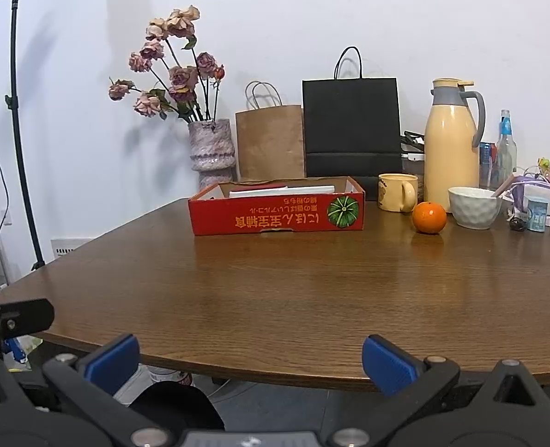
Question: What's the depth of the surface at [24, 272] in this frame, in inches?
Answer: 58.5 inches.

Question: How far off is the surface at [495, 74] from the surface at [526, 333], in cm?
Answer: Close to 86.4 centimetres.

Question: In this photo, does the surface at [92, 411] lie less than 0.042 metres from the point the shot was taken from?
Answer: No.

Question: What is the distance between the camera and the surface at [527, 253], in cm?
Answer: Depth: 45.8 centimetres.

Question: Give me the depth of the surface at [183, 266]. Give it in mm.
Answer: Roughly 498 millimetres from the viewpoint.

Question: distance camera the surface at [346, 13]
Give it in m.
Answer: Around 0.859 metres.

